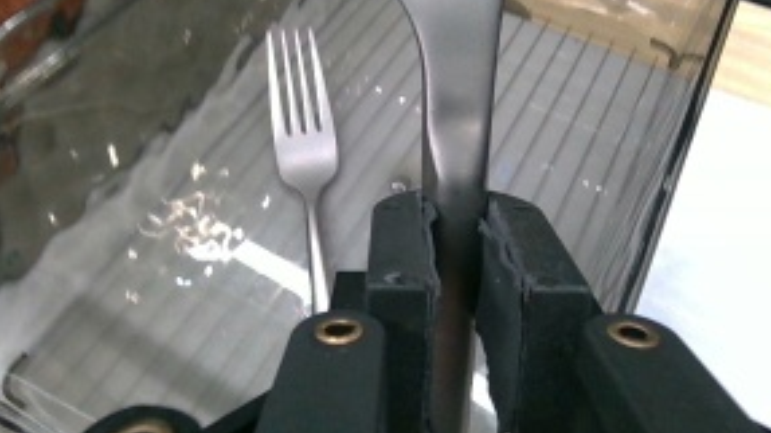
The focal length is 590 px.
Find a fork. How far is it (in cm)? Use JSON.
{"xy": [302, 127], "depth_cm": 22.7}
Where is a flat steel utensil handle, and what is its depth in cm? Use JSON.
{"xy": [447, 22], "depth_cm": 9.2}
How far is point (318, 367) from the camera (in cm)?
6.4
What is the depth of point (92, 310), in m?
0.192
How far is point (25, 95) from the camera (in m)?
0.168
